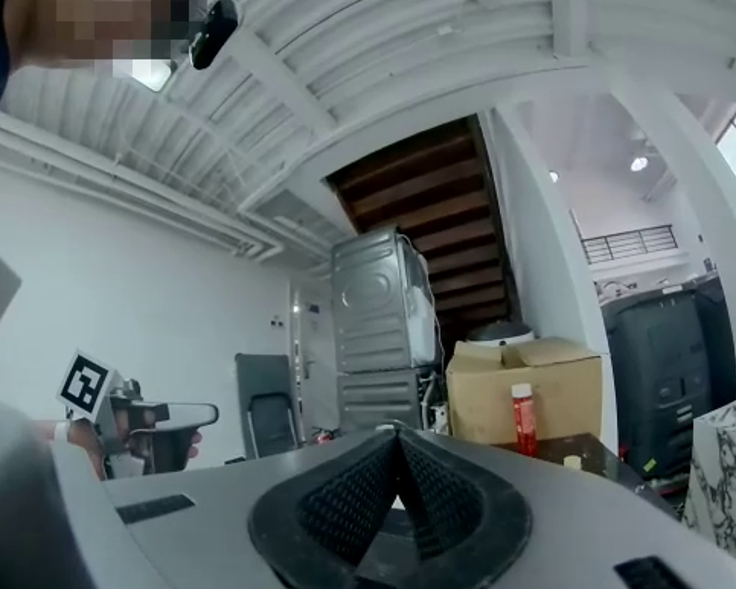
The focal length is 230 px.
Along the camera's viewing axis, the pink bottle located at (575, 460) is 0.250m out.
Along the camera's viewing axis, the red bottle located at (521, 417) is 0.530m out.
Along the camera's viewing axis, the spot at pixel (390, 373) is 1.152m out.
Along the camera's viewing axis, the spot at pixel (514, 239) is 1.929m out.
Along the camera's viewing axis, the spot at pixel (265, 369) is 2.228m out.
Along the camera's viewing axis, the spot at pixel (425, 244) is 2.139m out.
